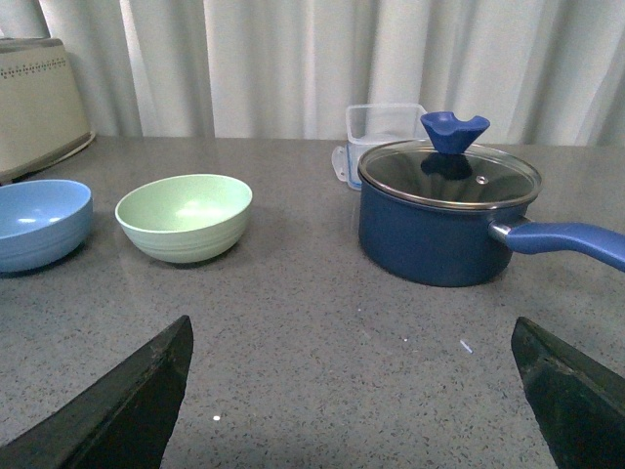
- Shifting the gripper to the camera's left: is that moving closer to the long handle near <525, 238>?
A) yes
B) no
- B) no
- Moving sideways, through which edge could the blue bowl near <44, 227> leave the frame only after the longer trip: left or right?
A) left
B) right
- B) right
